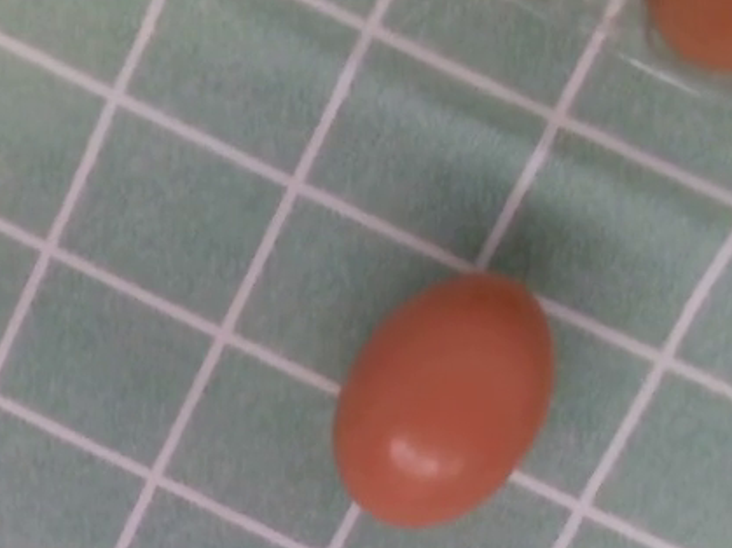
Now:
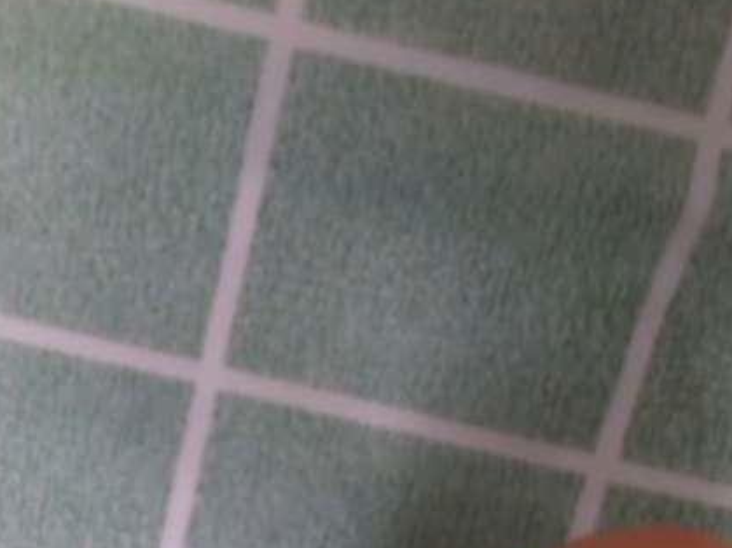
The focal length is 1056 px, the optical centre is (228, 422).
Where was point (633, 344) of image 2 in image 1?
[503, 212]
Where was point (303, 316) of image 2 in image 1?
[347, 163]
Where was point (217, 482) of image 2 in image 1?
[285, 240]
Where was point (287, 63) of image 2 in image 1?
[366, 39]
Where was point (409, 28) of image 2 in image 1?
[426, 36]
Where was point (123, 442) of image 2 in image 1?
[243, 209]
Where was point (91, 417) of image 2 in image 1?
[231, 193]
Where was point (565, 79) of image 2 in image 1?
[493, 75]
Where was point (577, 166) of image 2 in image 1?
[492, 118]
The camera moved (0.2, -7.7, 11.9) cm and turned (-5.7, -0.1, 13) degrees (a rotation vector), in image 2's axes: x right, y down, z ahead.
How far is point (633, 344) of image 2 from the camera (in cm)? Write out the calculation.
Match in image 1: (503, 212)
Lens distortion: small
With the camera's turn undone = (503, 212) rotated by (5.7, 0.1, -13) degrees = (445, 42)
Disparity in y = 42 - 344 = -302 px
Pixels from centre = 42 - 422 = -380 px
Depth = (focal length · move down - pixels from centre · move ahead) / disparity = (1056 · (-7.7) - (-380) · 11.9) / (-302) = (-8131.2 - (-4522)) / (-302) = -3609.2 / (-302) = 12.0 cm
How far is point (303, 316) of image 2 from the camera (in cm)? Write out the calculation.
Match in image 1: (347, 163)
Lens distortion: small
With the camera's turn undone = (347, 163) rotated by (5.7, 0.1, -13) degrees = (277, 28)
Disparity in y = 28 - 316 = -288 px
Pixels from centre = 28 - 422 = -394 px
Depth = (focal length · move down - pixels from centre · move ahead) / disparity = (1056 · (-7.7) - (-394) · 11.9) / (-288) = (-8131.2 - (-4688.6)) / (-288) = -3442.6 / (-288) = 12.0 cm
